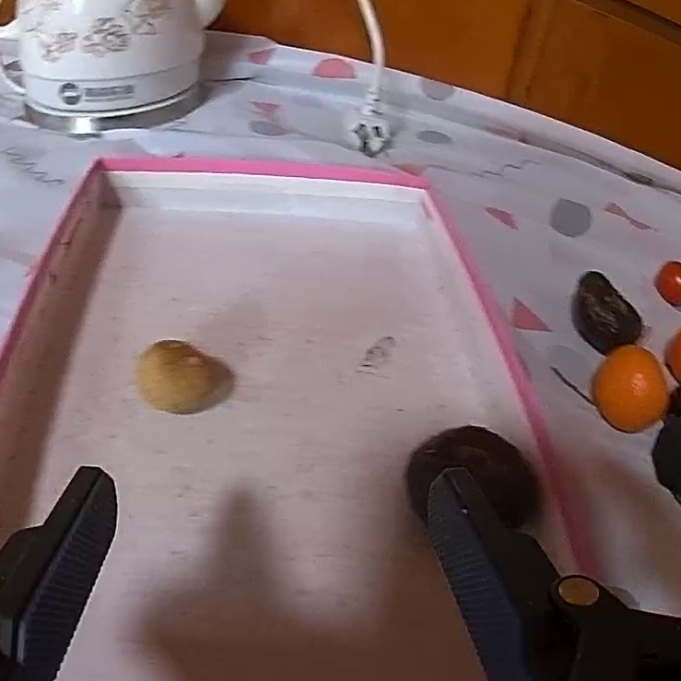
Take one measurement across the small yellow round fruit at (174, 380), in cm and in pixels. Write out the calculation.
True size ≈ 2.6 cm
Edge pixels: (157, 408), (195, 347)
Size in pixels = √((195 - 157)² + (408 - 347)²) = 72 px
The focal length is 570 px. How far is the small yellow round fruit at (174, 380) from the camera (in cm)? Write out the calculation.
Depth = focal length × true size / size in pixels = 570 × 2.6 / 72 = 20.6 cm
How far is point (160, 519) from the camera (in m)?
0.176
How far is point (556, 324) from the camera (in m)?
0.282
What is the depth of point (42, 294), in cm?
22.2
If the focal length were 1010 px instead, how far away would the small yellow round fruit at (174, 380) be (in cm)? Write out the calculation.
Depth = focal length × true size / size in pixels = 1010 × 2.6 / 72 = 36.5 cm
